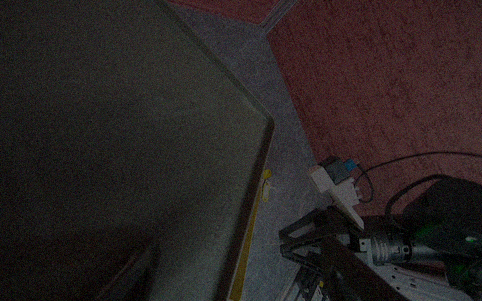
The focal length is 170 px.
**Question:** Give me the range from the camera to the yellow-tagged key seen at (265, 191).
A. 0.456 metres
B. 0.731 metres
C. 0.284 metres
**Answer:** A

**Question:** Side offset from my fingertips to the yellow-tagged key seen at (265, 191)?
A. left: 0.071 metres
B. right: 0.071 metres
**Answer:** B

